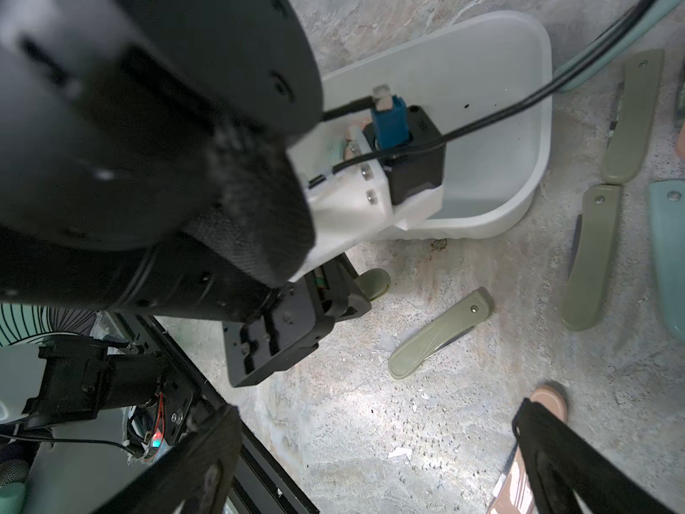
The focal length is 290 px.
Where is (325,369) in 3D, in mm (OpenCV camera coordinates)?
(-15, 104, 290)

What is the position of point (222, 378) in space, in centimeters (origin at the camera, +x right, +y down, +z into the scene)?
(-14.3, 13.7, 36.9)

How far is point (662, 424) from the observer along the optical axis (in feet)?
0.495

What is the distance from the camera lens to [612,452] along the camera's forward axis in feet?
0.528

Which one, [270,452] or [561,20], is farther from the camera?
[270,452]

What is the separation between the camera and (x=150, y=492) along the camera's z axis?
0.219 feet

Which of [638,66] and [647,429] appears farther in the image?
[638,66]

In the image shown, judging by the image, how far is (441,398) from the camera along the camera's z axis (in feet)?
0.734

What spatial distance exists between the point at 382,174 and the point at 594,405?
0.195 meters

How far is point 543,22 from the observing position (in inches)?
9.40

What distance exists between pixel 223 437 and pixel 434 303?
0.191m

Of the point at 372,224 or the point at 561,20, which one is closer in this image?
the point at 372,224

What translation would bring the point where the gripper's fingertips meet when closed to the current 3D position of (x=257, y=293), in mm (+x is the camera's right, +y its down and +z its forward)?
(-50, -34, 47)

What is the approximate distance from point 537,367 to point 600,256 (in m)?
0.082

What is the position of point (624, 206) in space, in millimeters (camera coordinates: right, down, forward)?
(197, -33, 181)

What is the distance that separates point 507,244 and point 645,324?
0.094 m

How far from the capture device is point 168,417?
15.60 inches

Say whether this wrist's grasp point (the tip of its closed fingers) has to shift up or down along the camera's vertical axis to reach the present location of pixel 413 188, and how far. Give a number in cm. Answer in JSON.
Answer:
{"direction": "up", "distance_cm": 7.9}

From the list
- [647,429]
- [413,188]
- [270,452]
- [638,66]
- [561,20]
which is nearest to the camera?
[413,188]

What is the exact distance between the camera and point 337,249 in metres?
0.136

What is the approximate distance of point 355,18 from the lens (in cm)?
37.8

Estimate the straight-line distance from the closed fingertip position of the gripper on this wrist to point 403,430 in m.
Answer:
0.168

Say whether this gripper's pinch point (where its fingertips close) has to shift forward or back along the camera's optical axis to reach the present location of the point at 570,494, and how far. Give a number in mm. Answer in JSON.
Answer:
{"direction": "back", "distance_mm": 25}

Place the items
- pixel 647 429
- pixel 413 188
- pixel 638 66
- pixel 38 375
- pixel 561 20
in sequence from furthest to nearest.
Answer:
pixel 38 375 → pixel 561 20 → pixel 638 66 → pixel 647 429 → pixel 413 188

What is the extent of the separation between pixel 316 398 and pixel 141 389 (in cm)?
26.2

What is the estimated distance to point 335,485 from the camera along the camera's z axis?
0.850ft

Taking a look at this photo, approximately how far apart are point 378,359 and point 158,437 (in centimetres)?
31.9
